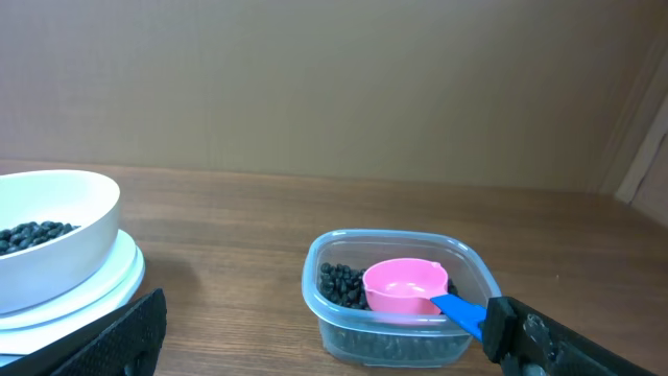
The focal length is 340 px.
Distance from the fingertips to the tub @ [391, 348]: 0.196 metres.
